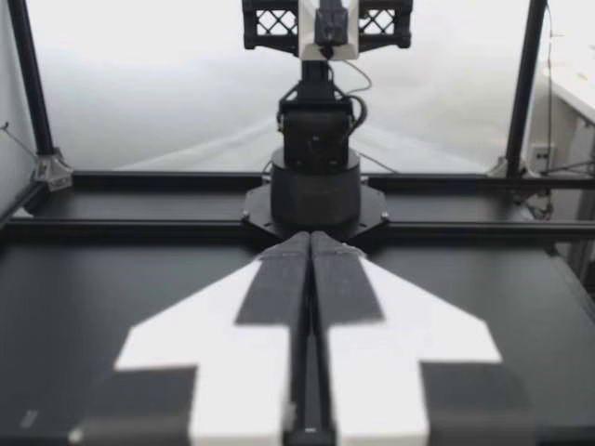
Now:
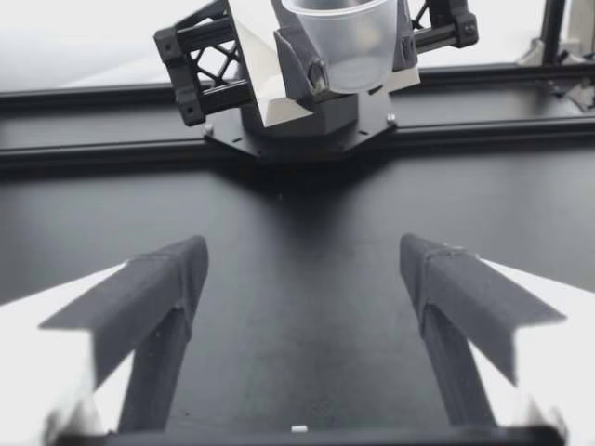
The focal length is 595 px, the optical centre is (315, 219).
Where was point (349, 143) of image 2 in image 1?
[352, 232]
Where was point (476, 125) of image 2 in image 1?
[450, 225]
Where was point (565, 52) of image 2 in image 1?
[524, 169]
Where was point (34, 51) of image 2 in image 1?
[101, 138]
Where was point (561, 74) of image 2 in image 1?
[520, 185]
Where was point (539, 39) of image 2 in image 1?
[504, 158]
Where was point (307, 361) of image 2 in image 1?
[317, 389]
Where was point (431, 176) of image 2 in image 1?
[413, 262]
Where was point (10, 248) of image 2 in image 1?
[97, 297]
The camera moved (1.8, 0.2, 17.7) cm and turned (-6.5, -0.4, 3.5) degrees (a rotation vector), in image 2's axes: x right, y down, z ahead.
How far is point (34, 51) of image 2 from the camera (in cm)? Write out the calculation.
Match in image 1: (101, 138)
Lens distortion: small
Without the rotation = (101, 138) rotated by (6.5, 0.4, -3.5) degrees = (95, 82)
Disparity in x = 95 - 34 = 61 px
Pixels from centre = 95 - 315 = -220 px
Depth = (focal length * move right - pixels from centre * move ahead) / disparity = (595 * 1.8 - (-220) * 17.7) / 61 = (1071 - (-3894)) / 61 = 4965 / 61 = 81.4 cm
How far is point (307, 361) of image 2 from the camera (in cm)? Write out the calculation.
Match in image 1: (317, 389)
Lens distortion: small
Without the rotation = (317, 389) rotated by (6.5, 0.4, -3.5) degrees = (329, 317)
Disparity in y = 317 - 361 = -44 px
Pixels from centre = 317 - 219 = 98 px
Depth = (focal length * move down - pixels from centre * move ahead) / disparity = (595 * 0.2 - 98 * 17.7) / (-44) = (119 - 1734.6) / (-44) = -1615.6 / (-44) = 36.7 cm
